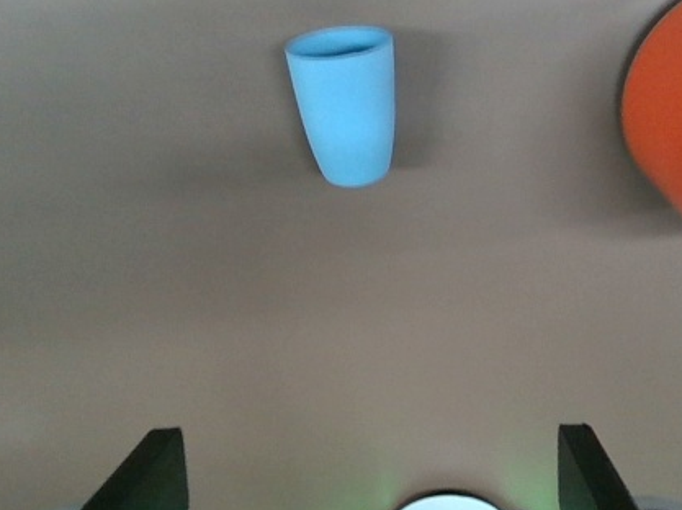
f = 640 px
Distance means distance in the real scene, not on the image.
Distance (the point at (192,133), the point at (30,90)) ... 136 mm.
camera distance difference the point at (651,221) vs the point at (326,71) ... 98 mm.
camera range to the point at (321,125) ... 456 mm.
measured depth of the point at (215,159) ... 552 mm.
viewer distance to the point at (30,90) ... 543 mm.
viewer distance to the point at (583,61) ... 467 mm.
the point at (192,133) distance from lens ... 542 mm.
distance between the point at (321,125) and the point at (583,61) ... 211 mm.
